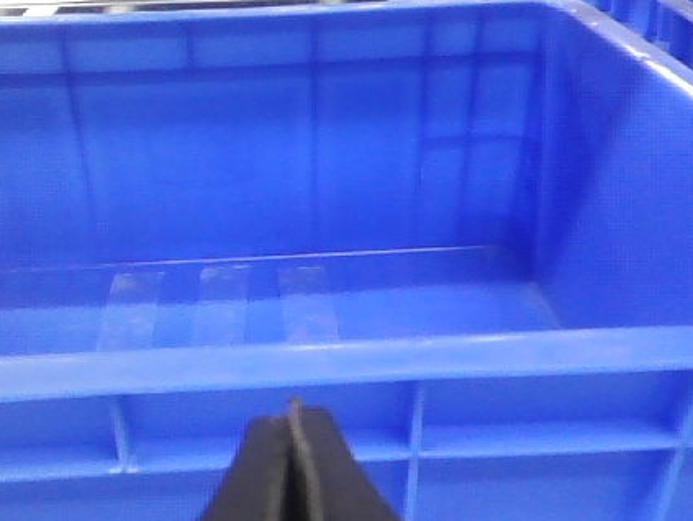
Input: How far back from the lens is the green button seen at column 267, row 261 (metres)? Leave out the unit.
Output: Not in view.
